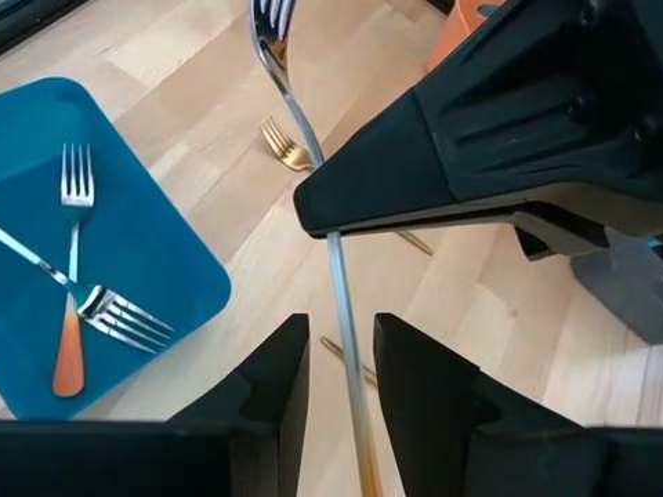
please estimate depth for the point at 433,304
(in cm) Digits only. 38.7
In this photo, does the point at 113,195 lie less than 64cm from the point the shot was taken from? Yes.
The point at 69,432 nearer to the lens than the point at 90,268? Yes.
